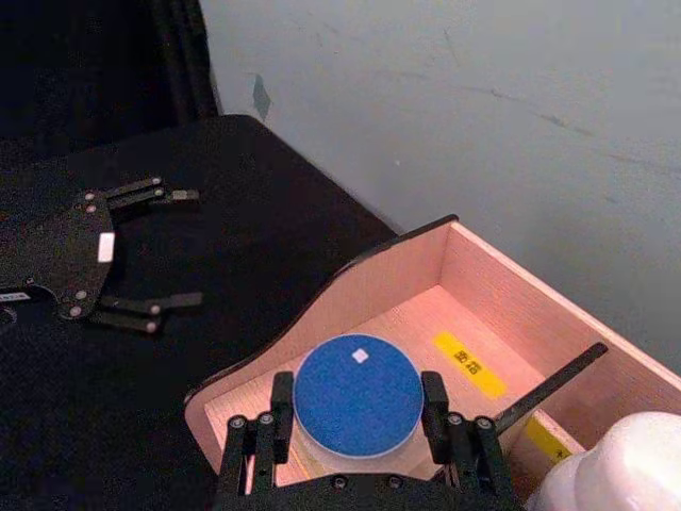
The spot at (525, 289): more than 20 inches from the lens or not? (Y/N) N
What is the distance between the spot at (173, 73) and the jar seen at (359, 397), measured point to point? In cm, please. Roughly 81 centimeters in a straight line.
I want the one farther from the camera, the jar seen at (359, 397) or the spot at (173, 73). I think the spot at (173, 73).
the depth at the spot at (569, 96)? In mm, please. Its depth is about 259 millimeters.
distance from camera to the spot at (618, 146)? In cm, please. Roughly 25 centimeters from the viewpoint.
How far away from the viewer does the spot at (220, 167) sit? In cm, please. The camera is 60 centimeters from the spot at (220, 167).
